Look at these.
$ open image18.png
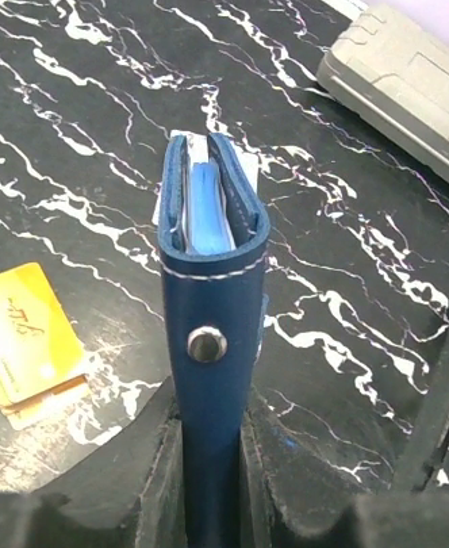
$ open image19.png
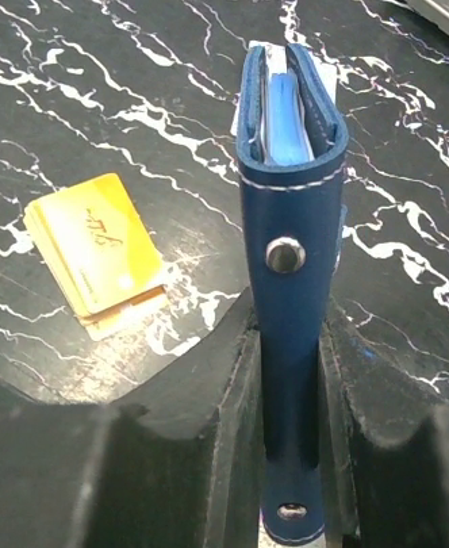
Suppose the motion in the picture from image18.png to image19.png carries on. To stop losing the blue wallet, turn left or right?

Right

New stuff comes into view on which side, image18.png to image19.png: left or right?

Left

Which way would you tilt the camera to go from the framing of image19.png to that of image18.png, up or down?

Up

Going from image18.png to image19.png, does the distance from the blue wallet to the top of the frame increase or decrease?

Decrease

